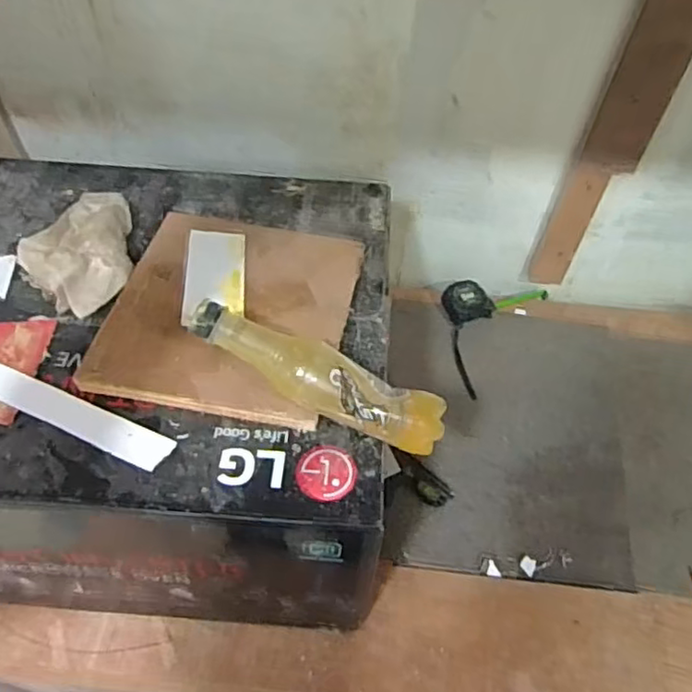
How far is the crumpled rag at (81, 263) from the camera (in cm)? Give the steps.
Endpoints: (27, 280), (129, 206)
Physical size: about 12.6 cm
Size in the image = sqrt((129 - 27)^2 + (280 - 206)^2) = 126 px
Focal length: about 640 px
Depth = focal length * physical size / size in the image = 640 * 12.6 / 126 = 64.0 cm
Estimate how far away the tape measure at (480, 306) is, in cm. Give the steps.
Endpoints: (473, 281), (473, 400)
Physical size: about 18.5 cm
Size in the image = 400 - 281 = 119 px
Depth = focal length * physical size / size in the image = 640 * 18.5 / 119 = 99.5 cm
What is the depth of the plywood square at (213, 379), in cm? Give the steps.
Endpoints: (117, 298), (342, 338)
Physical size: about 21.6 cm
Size in the image = sqrt((342 - 117)^2 + (338 - 298)^2) = 229 px
Depth = focal length * physical size / size in the image = 640 * 21.6 / 229 = 60.4 cm
